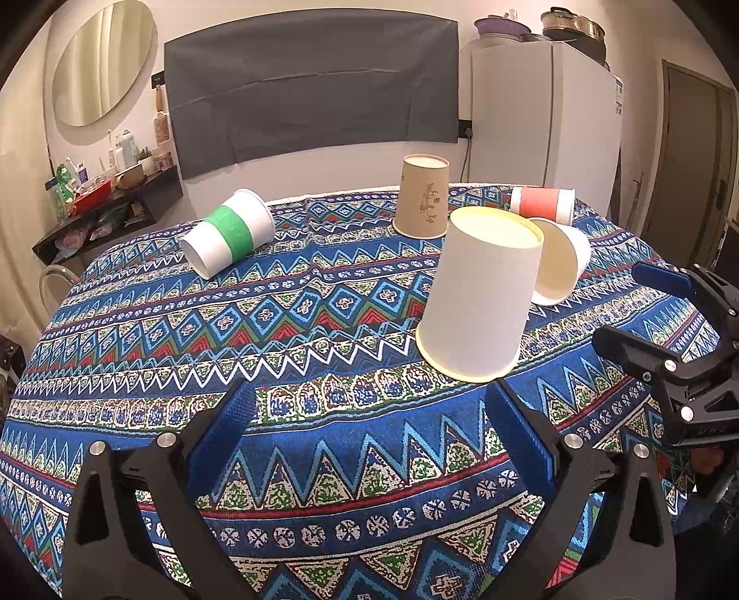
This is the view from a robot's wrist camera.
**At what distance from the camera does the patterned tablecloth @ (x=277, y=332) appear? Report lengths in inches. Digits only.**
8.2

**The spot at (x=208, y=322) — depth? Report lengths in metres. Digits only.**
0.216

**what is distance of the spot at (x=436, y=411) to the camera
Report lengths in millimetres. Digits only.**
153

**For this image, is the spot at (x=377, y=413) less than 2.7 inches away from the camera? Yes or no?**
No

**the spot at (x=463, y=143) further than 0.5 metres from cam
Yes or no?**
Yes

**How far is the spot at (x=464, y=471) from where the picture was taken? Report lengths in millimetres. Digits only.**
122

